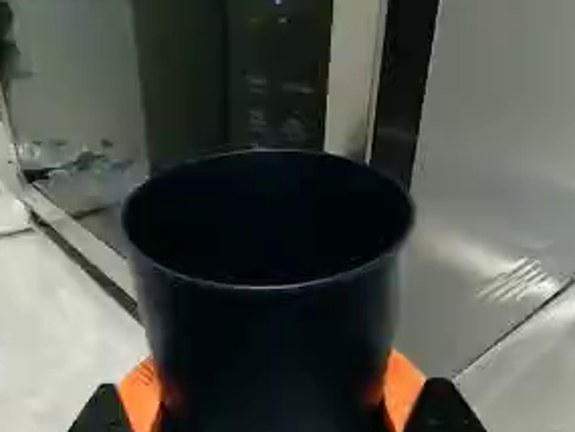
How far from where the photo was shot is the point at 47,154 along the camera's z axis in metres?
0.461

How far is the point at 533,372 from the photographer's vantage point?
36.9 centimetres

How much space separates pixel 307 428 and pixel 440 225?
0.141 meters

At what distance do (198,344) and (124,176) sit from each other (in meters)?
0.260

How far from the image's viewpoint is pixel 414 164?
199 mm

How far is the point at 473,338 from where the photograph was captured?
31.9cm

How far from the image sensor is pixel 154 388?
14.3 centimetres

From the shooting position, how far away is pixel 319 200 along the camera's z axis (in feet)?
0.520

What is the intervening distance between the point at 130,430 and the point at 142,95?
218 mm

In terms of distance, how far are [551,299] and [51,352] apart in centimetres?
42.6

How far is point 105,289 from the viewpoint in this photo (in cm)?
45.8

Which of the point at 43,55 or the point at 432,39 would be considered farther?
the point at 43,55

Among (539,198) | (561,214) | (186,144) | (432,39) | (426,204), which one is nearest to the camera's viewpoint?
(432,39)

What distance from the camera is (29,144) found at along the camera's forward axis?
1.624 feet

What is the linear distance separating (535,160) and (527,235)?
0.057 meters

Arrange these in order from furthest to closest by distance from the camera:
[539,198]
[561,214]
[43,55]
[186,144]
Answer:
[43,55], [561,214], [539,198], [186,144]

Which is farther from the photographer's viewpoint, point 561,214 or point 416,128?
point 561,214

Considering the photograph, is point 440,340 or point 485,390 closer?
point 440,340

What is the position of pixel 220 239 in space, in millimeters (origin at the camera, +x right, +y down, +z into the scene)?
(-23, 8, 161)

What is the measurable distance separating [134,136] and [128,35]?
0.060 m

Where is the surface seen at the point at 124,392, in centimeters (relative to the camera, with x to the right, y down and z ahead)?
(-5.0, 5.3, 13.8)

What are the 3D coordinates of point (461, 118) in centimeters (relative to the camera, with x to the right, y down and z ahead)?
(7.3, -4.0, 21.3)

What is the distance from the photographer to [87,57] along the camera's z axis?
1.098ft
